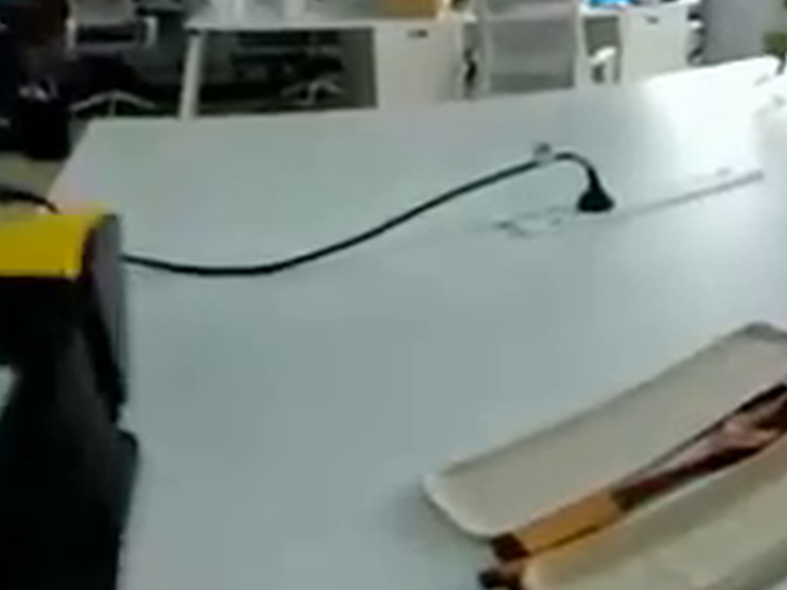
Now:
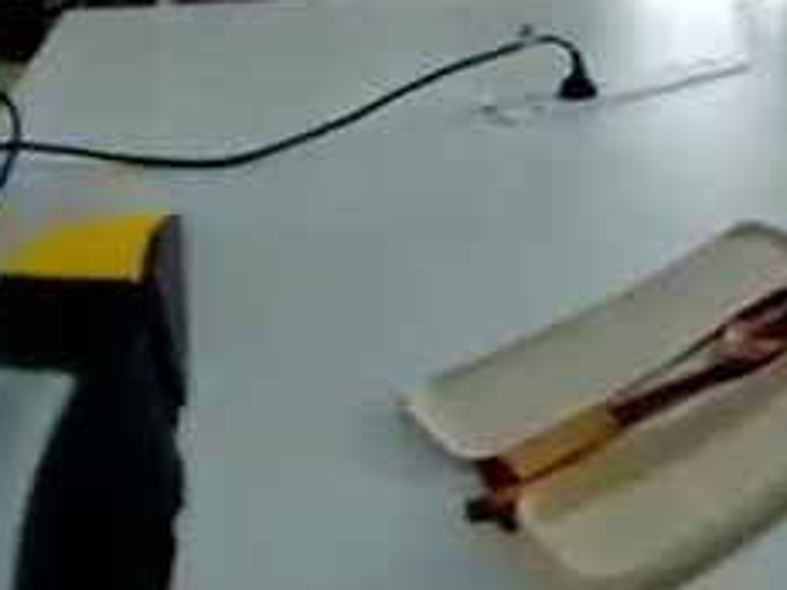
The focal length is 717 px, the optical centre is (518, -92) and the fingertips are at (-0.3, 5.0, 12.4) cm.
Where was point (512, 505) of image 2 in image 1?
[519, 576]
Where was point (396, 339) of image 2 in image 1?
[416, 433]
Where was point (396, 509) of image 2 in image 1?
[409, 582]
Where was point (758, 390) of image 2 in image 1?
[754, 474]
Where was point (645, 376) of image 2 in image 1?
[649, 464]
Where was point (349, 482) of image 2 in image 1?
[364, 559]
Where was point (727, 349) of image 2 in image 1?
[726, 439]
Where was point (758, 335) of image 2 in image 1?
[756, 426]
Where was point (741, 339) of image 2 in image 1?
[740, 430]
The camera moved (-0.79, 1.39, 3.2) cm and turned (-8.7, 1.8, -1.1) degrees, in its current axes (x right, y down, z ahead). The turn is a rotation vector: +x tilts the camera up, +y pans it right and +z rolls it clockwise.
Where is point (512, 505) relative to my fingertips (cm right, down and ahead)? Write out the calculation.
Match in image 1: (519, 576)
Lens distortion: too large to triangulate
Depth by eye: about 18.6 cm
Right of the camera: about -0.2 cm
Down from the camera: about 20.9 cm
From the fingertips = (right, down, depth) - fingertips = (-0.2, 20.9, 18.6) - (-0.3, 5.0, 12.4) = (0.1, 15.9, 6.2) cm
Between the fingers? no
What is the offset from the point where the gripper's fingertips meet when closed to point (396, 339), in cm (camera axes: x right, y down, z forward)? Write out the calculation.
Match in image 1: (416, 433)
Lens distortion: too large to triangulate
Depth by eye: about 28.9 cm
Right of the camera: about -5.7 cm
Down from the camera: about 20.2 cm
From the fingertips = (right, down, depth) - fingertips = (-5.7, 20.2, 28.9) - (-0.3, 5.0, 12.4) = (-5.4, 15.2, 16.5) cm
Between the fingers? no
